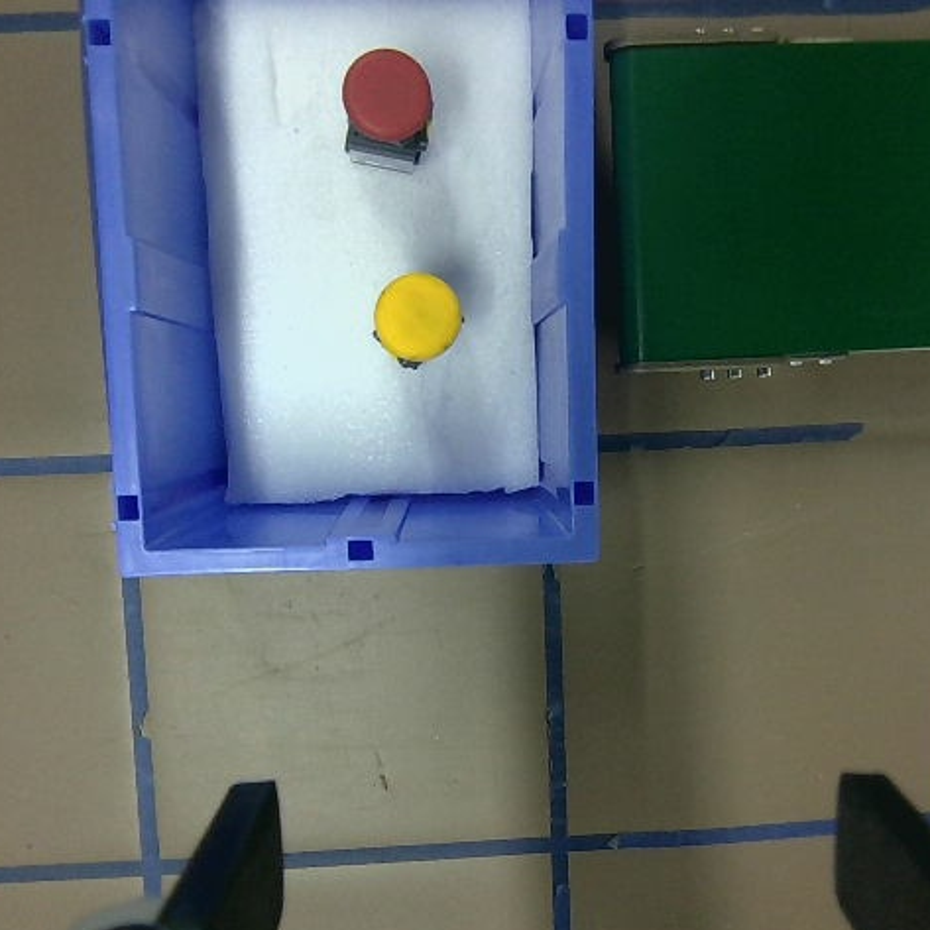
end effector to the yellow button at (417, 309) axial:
26.0 centimeters.
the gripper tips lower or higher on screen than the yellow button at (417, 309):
Lower.
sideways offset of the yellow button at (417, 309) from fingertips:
Left by 4.1 centimeters.
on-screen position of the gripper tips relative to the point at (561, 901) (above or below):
Above.
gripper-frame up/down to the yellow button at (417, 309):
Up by 10.5 centimeters.
